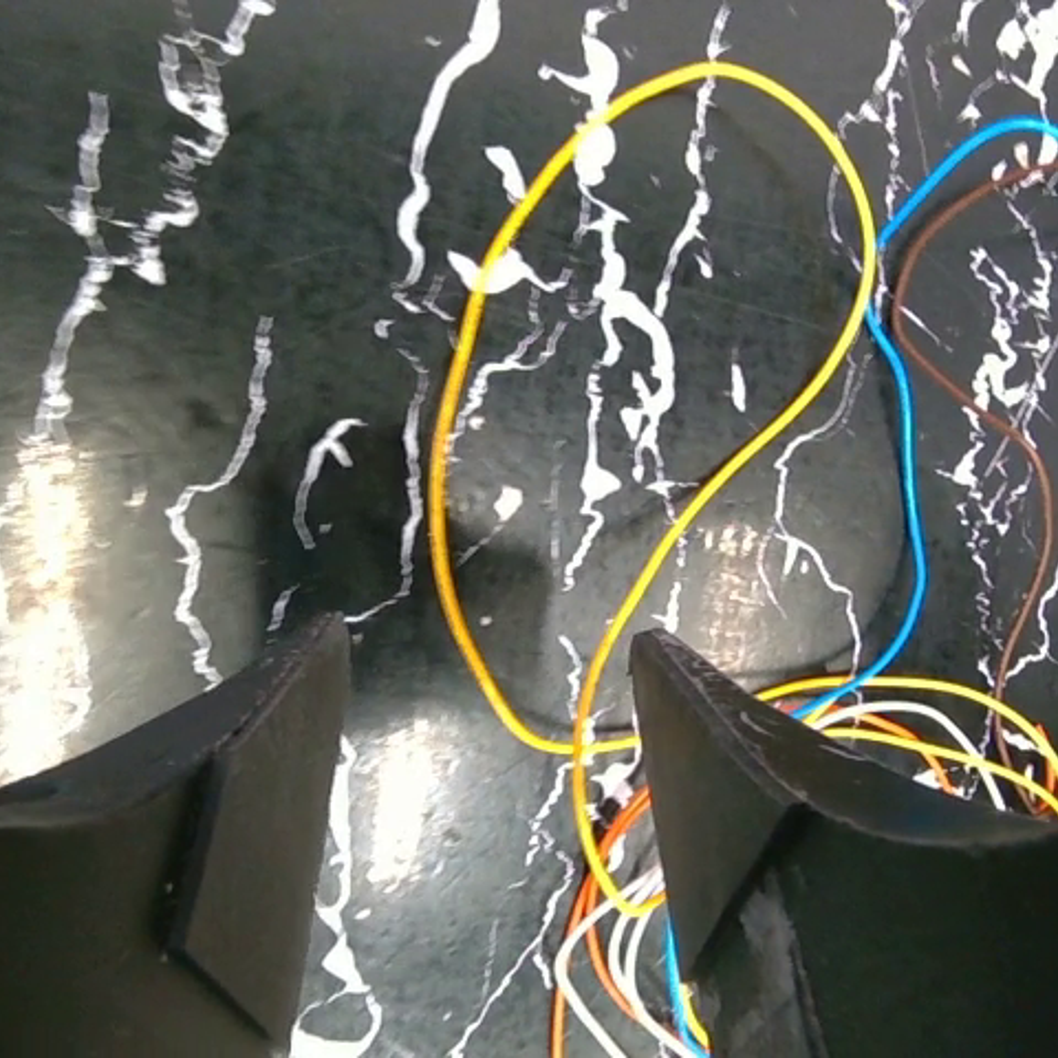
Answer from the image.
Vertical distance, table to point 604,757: 0.0 centimeters
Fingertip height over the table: 3.7 centimeters
